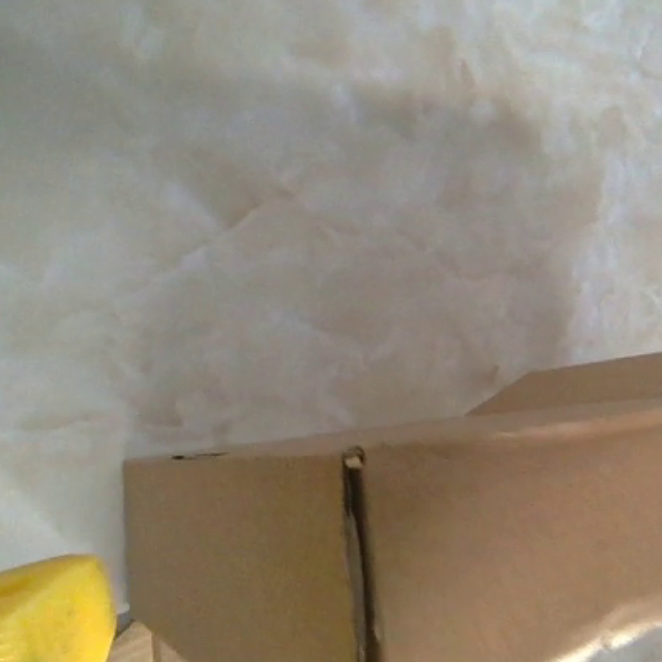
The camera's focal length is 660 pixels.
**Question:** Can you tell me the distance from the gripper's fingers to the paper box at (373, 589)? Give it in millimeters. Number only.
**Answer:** 8

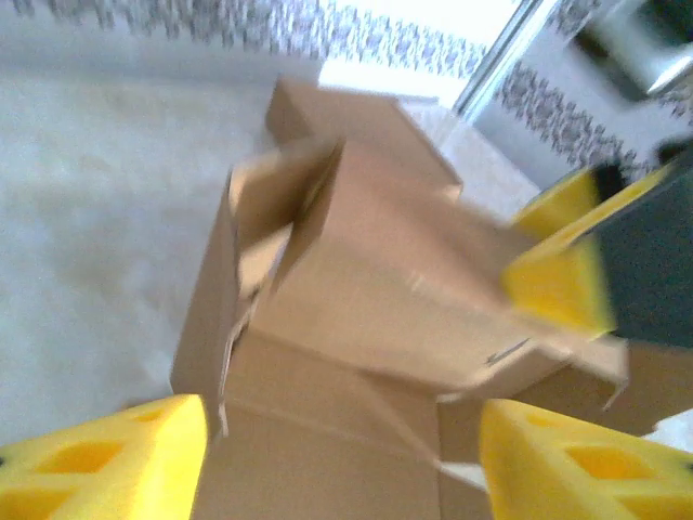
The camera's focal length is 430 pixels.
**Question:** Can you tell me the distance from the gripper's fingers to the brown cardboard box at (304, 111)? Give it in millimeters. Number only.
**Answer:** 348

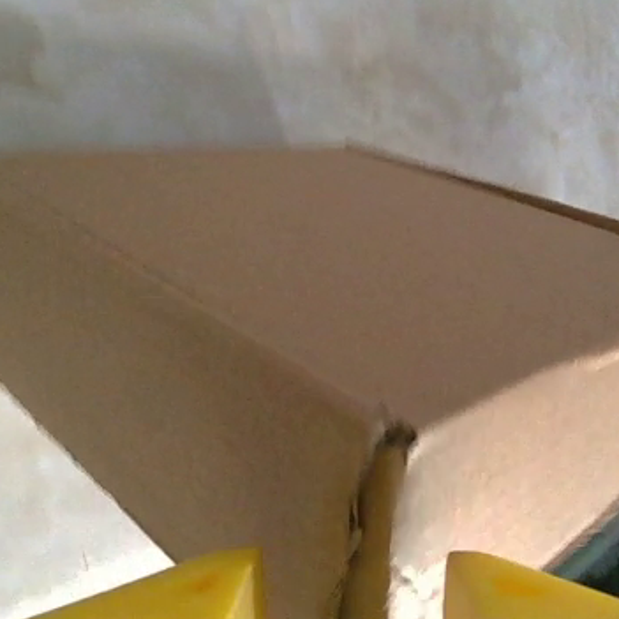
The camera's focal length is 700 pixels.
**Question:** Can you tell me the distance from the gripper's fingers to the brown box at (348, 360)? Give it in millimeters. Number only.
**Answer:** 31

